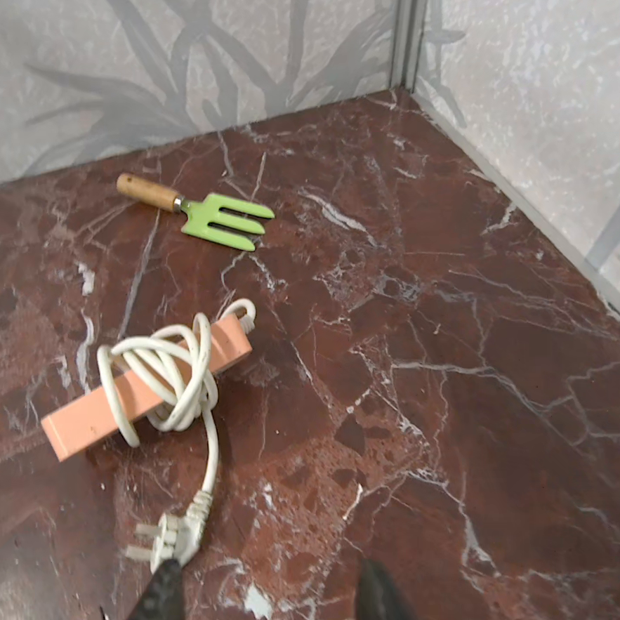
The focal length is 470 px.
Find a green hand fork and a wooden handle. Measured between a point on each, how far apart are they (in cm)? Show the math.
Green hand fork: at (209, 220), depth ≈ 54.0 cm
Wooden handle: at (135, 187), depth ≈ 55.9 cm
Difference in the image plane ≈ 9.8 cm
Depth difference = 55.9 - 54.0 = 1.9 cm
Total distance = sqrt(difference in the image plane^2 + depth difference^2) = sqrt(9.8^2 + 1.9^2) = 10.0 cm
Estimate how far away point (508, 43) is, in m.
0.520
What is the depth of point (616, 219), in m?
0.448
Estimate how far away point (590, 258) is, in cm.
48.2
